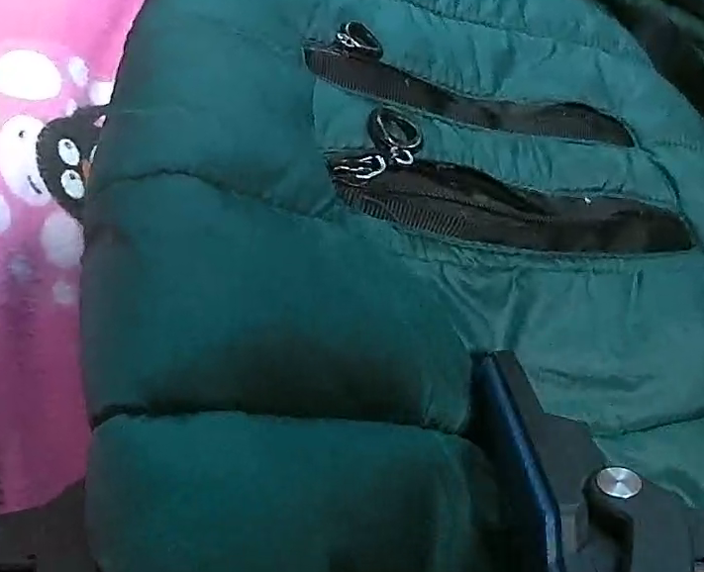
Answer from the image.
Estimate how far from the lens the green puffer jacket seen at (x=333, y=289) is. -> About 99 mm
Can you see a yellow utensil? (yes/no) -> No
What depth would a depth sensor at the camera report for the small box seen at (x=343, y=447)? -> Not in frame
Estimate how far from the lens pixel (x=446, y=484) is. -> About 94 mm
